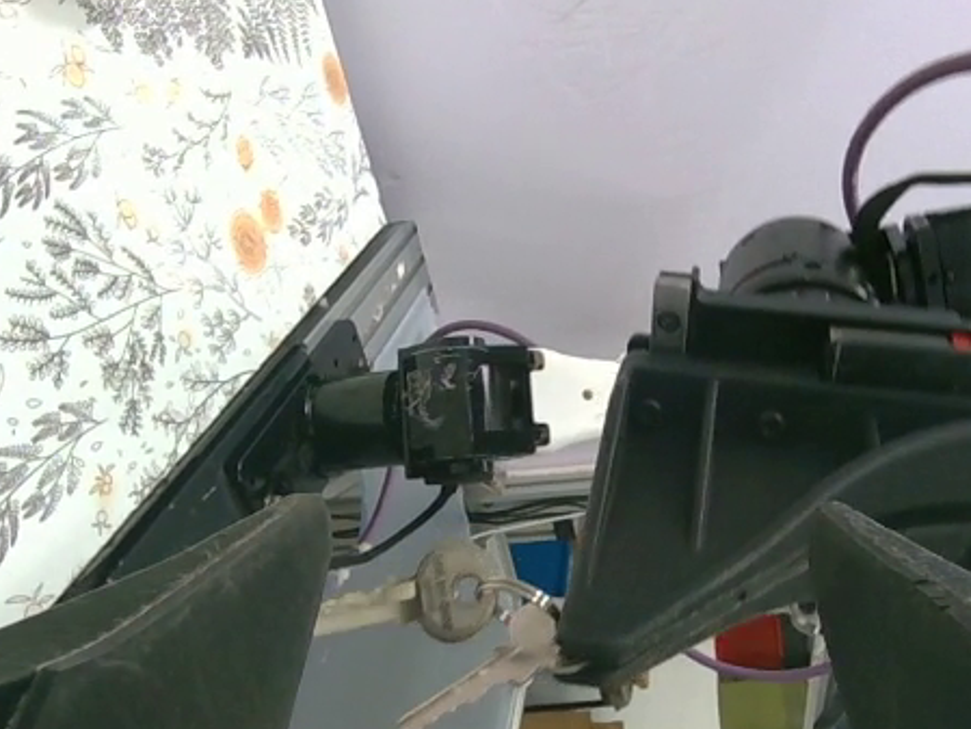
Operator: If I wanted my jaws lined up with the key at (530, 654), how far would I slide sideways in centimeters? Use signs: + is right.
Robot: -0.7
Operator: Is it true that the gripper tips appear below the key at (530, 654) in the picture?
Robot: no
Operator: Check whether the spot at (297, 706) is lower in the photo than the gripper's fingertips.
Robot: yes
